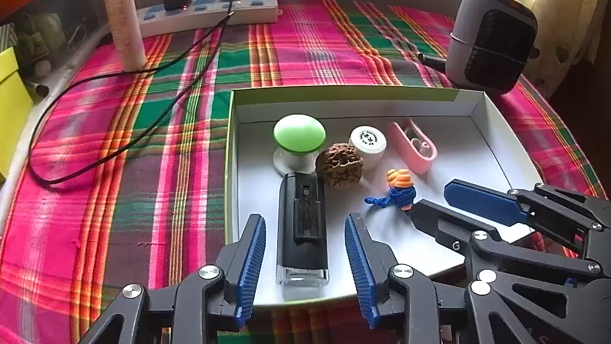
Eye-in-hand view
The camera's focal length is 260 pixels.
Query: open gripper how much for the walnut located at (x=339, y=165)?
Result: 2.9 centimeters.
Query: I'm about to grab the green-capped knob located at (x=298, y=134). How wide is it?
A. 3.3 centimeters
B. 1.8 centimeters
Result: A
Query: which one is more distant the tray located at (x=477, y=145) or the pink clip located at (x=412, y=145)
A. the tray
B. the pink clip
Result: A
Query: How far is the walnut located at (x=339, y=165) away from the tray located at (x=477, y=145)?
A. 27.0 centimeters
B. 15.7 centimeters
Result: B
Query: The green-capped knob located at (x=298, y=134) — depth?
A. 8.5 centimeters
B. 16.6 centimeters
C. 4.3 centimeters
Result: B
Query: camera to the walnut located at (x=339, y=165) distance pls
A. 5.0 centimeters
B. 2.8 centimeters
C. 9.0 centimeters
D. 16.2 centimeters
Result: D
